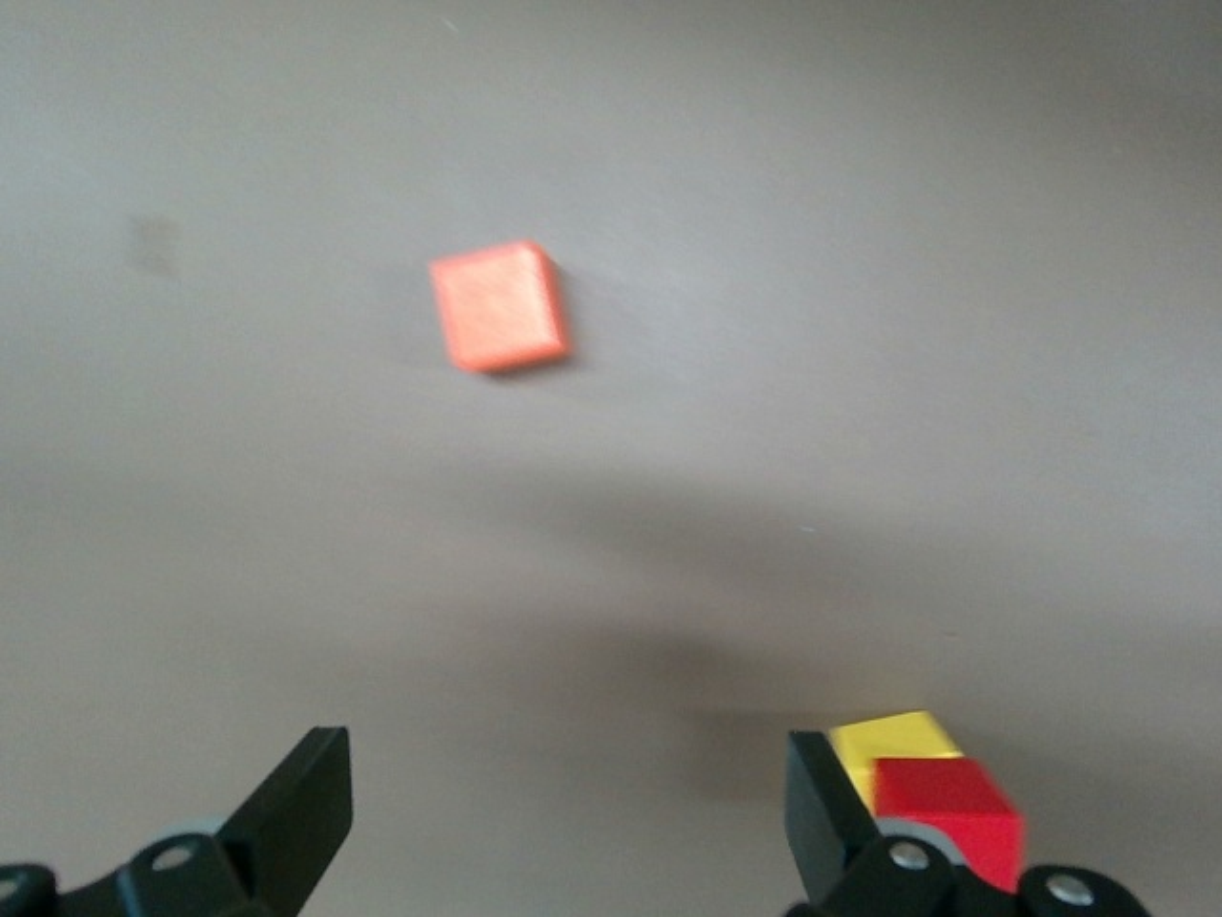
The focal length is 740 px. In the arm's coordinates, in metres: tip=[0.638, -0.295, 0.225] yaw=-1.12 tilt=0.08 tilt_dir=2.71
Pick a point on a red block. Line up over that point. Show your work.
Red block: pixel (948, 793)
Spot straight below the gripper: (626, 520)
Error right in the image ~ 0.145 m
Error up in the image ~ -0.109 m
Image right, in the arm's axes = (cos(yaw), sin(yaw)) = (cos(-1.12), sin(-1.12)) = (0.436, -0.900)
Image up, in the arm's axes = (-sin(yaw), cos(yaw)) = (0.900, 0.436)
Move = error right * image right + error up * image up = 0.145 * (0.436, -0.900) + (-0.109) * (0.900, 0.436) = (-0.035, -0.178) m
Target = tip + move = (0.638, -0.295) + (-0.035, -0.178) = (0.603, -0.473) m
Distance to move = sqrt((-0.035)**2 + (-0.178)**2) = 0.181 m
Lined up before moving (within 0.02 m)? 0.181 >= 0.02, so no
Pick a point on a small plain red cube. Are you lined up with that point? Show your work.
Small plain red cube: pixel (499, 295)
Spot straight below the gripper: (626, 520)
Error right in the image ~ -0.052 m
Error up in the image ~ 0.117 m
Image right, in the arm's axes = (cos(yaw), sin(yaw)) = (cos(-1.12), sin(-1.12)) = (0.436, -0.900)
Image up, in the arm's axes = (-sin(yaw), cos(yaw)) = (0.900, 0.436)
Move = error right * image right + error up * image up = -0.052 * (0.436, -0.900) + 0.117 * (0.900, 0.436) = (0.083, 0.098) m
Target = tip + move = (0.638, -0.295) + (0.083, 0.098) = (0.721, -0.197) m
Distance to move = sqrt(0.083**2 + 0.098**2) = 0.128 m
Lined up (within 0.02 m)? 0.128 >= 0.02, so no
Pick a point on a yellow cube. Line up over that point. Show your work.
Yellow cube: pixel (913, 734)
Spot straight below the gripper: (626, 520)
Error right in the image ~ 0.147 m
Error up in the image ~ -0.109 m
Image right, in the arm's axes = (cos(yaw), sin(yaw)) = (cos(-1.12), sin(-1.12)) = (0.436, -0.900)
Image up, in the arm's axes = (-sin(yaw), cos(yaw)) = (0.900, 0.436)
Move = error right * image right + error up * image up = 0.147 * (0.436, -0.900) + (-0.109) * (0.900, 0.436) = (-0.034, -0.180) m
Target = tip + move = (0.638, -0.295) + (-0.034, -0.180) = (0.604, -0.475) m
Distance to move = sqrt((-0.034)**2 + (-0.180)**2) = 0.183 m
Lined up before moving (within 0.02 m)? 0.183 >= 0.02, so no
